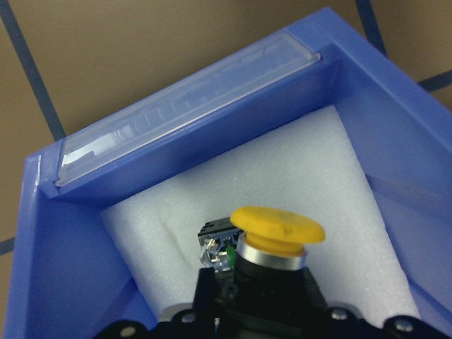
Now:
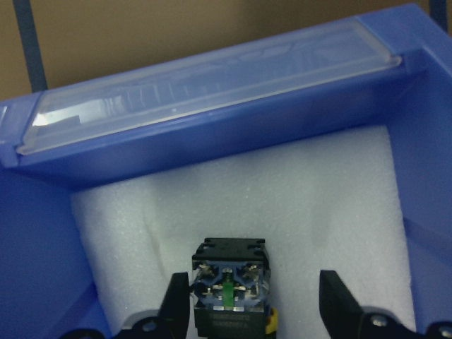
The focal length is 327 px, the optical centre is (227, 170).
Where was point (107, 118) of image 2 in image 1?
[114, 147]
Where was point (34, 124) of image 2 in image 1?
[63, 163]
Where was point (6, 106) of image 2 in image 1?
[40, 155]
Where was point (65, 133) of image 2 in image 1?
[86, 165]
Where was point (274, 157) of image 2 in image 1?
[250, 149]
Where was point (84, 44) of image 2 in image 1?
[86, 93]
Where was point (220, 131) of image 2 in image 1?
[199, 138]
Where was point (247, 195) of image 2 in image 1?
[236, 184]
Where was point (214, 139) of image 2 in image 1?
[197, 145]
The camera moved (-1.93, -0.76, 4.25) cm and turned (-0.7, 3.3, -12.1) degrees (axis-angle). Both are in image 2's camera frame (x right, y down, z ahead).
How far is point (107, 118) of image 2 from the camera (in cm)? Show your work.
Same point in image 1: (114, 147)
Lens distortion: small
With the camera's turn undone = (114, 147) rotated by (0.7, -3.3, 12.1) degrees = (100, 117)
Disparity in x = 100 − 107 = -7 px, too small to triangulate
Depth ≈ 13.8 cm
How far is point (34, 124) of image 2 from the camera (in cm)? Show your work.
Same point in image 1: (63, 163)
Lens distortion: small
With the camera's turn undone = (63, 163) rotated by (0.7, -3.3, 12.1) degrees = (44, 121)
Disparity in x = 44 − 34 = 10 px
Pixels from centre = 44 − 227 = -183 px
Depth = (focal length × move right − pixels from centre × move ahead) / disparity = (327 × (-1.93) − (-183) × 4.25) / 10 = (-631.11 − (-777.75)) / 10 = 146.64 / 10 = 14.7 cm
